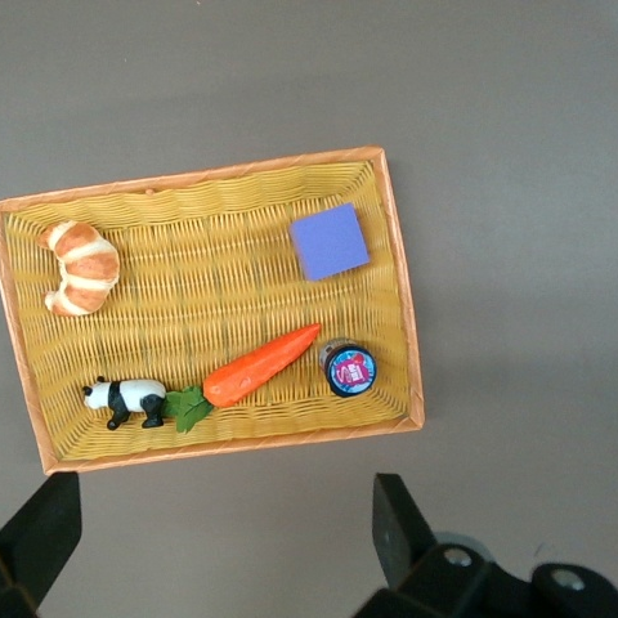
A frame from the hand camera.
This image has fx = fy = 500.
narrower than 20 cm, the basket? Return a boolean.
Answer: False
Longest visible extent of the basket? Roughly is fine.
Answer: About 39 cm.
